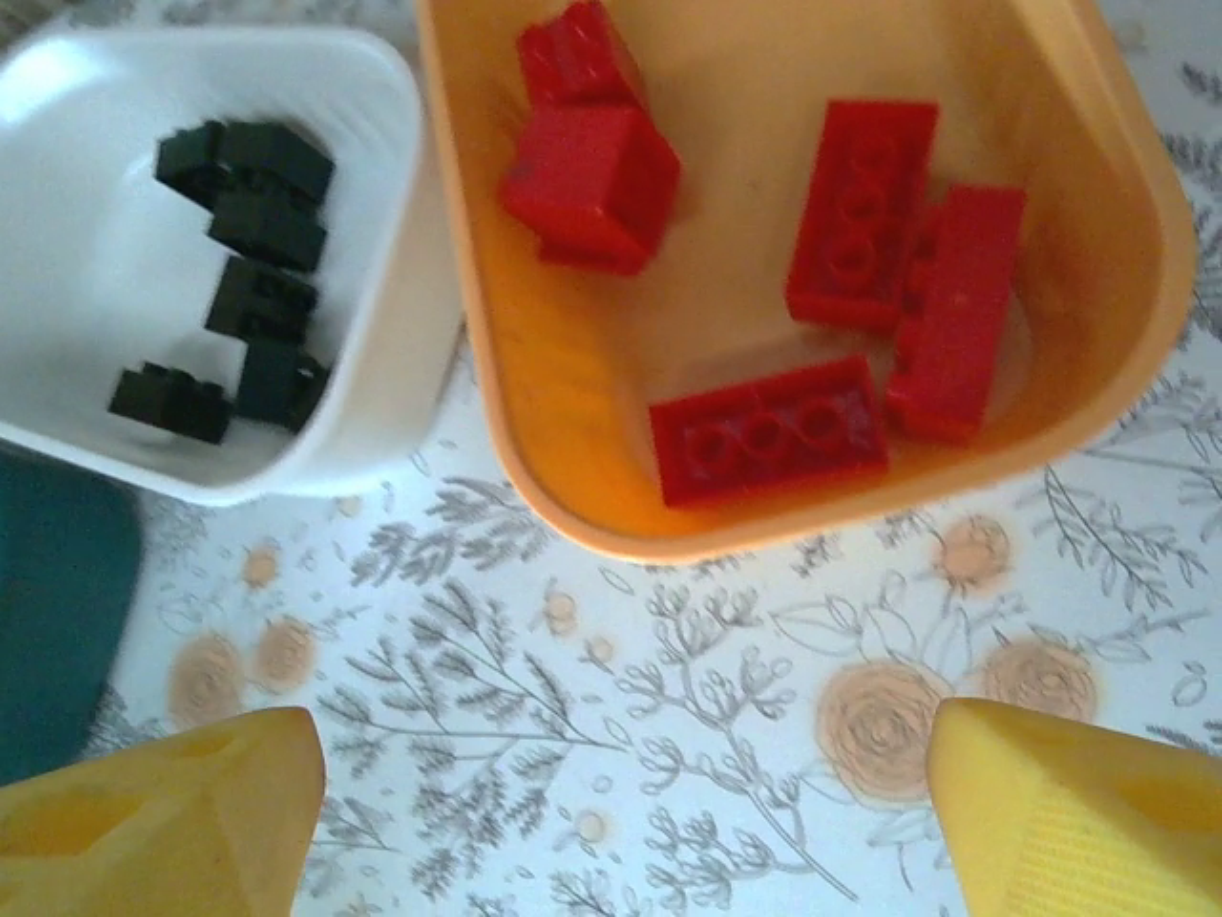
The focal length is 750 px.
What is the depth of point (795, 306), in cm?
21.9
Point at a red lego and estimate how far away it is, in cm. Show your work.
Pixel: (808, 425)
Edge pixels: (655, 450), (879, 411)
Apparent span = √((879 - 655)² + (450 - 411)²) = 227 px
True span ≈ 6.4 cm
Distance from the camera = focal length · true span / apparent span = 750 · 6.4 / 227 = 21.1 cm
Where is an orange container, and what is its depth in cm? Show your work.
Pixel: (1028, 81)
Edge pixels: (467, 295), (1175, 174)
Apparent span = √((1175 - 467)² + (295 - 174)²) = 718 px
True span ≈ 16.6 cm
Distance from the camera = focal length · true span / apparent span = 750 · 16.6 / 718 = 17.3 cm
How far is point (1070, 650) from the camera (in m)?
0.198
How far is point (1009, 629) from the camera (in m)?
0.204
